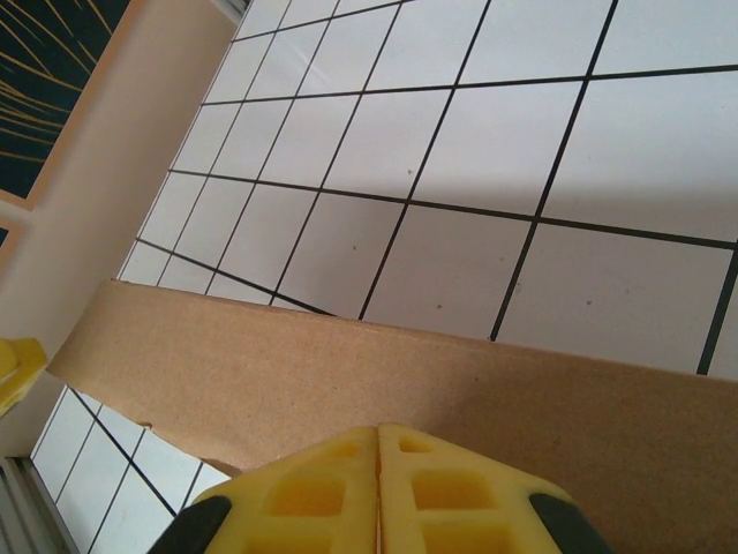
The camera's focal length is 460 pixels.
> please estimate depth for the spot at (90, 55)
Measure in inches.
Roughly 22.6 inches.
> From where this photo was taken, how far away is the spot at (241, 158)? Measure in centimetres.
Looks like 50.3 centimetres.
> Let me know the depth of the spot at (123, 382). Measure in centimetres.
It's about 17.2 centimetres away.
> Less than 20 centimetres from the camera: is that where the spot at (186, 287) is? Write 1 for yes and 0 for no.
0
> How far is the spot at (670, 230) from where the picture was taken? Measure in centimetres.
The depth is 23.2 centimetres.
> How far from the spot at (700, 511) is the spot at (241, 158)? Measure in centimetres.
Looks like 50.5 centimetres.
